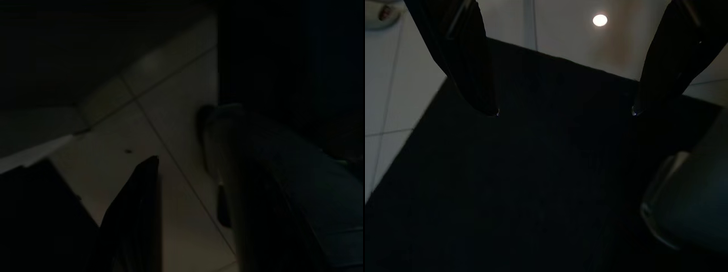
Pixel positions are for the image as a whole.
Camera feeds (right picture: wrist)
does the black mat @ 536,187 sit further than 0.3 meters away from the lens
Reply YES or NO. YES
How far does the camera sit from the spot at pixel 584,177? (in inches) 19.3 inches
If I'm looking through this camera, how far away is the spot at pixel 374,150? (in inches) 24.8 inches
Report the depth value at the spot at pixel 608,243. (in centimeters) 43.2 centimeters
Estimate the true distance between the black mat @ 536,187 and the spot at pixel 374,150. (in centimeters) 48.6 centimeters
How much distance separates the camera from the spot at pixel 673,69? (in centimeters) 7.9 centimeters
